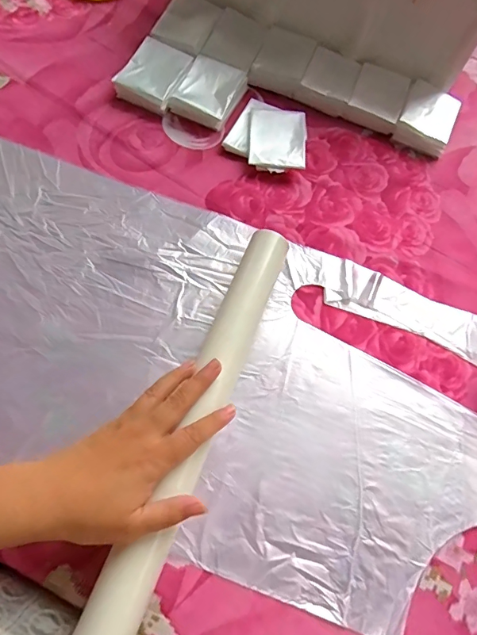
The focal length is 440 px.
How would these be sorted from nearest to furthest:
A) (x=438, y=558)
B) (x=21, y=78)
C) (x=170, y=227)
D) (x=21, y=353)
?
(x=438, y=558) → (x=21, y=353) → (x=170, y=227) → (x=21, y=78)

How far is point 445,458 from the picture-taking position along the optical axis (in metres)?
0.390

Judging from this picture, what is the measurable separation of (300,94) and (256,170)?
12.9 cm

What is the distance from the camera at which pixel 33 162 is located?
0.481 m

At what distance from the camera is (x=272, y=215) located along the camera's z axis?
0.475 metres

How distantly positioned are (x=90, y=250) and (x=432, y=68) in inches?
17.75

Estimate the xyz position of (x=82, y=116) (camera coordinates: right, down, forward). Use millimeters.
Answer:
(-180, -234, 509)

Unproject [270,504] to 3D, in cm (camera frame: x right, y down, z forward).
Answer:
(2.6, 15.3, 36.9)

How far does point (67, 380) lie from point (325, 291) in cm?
25.8

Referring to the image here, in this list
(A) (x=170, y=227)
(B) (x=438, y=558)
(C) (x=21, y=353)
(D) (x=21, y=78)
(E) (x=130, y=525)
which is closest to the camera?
(E) (x=130, y=525)

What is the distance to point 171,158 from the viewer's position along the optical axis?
0.501 m

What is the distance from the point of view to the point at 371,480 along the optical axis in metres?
0.381

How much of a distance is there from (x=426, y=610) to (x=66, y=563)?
0.914ft

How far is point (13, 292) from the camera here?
1.386 ft

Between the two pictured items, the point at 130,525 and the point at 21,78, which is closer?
the point at 130,525

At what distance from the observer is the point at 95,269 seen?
443 millimetres

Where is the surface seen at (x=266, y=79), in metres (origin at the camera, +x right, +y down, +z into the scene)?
(0.034, -0.294, 0.536)

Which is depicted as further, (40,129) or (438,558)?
(40,129)

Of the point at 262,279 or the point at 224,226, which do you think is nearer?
the point at 262,279

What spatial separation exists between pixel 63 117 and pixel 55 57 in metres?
0.090

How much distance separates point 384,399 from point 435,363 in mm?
66

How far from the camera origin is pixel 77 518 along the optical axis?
0.294 m

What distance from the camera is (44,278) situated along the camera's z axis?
0.436 m
